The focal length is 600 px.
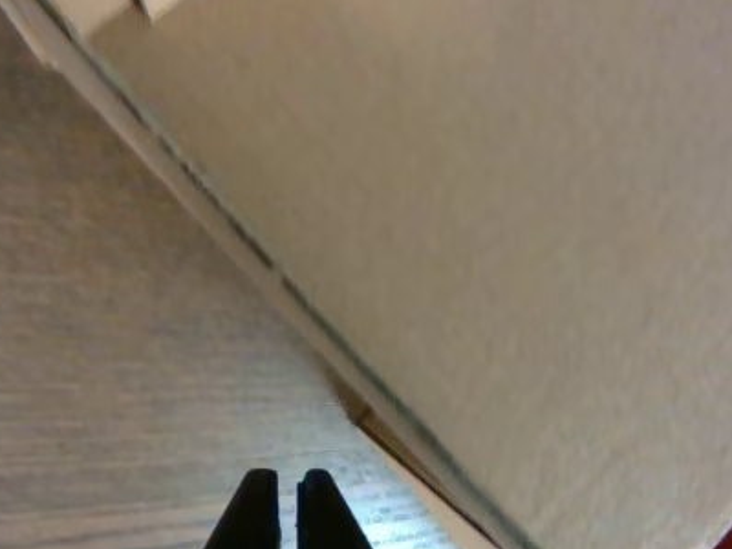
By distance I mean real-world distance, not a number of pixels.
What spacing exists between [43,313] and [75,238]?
2.1 cm

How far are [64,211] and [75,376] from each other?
4.3 cm

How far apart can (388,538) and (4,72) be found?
0.579ft

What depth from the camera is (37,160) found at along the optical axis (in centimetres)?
13.6

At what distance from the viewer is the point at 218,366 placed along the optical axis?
163 mm

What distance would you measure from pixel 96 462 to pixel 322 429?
0.07 m

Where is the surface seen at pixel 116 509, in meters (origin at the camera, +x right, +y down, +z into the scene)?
(-0.069, 0.065, 0.156)

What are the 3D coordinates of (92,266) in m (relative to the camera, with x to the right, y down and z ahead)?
(-0.070, -0.002, 0.144)

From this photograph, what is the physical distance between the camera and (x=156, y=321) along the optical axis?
15.3 cm

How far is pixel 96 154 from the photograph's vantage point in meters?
0.14

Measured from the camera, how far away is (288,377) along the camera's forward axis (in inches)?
6.79

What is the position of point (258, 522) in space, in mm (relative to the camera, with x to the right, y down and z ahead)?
(-13, 31, 72)

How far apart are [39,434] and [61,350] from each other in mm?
23

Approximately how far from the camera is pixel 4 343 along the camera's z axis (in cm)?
13.8

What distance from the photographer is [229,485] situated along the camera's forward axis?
16.9cm

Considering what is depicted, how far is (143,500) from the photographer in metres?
0.16

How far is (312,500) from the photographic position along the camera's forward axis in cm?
7.9
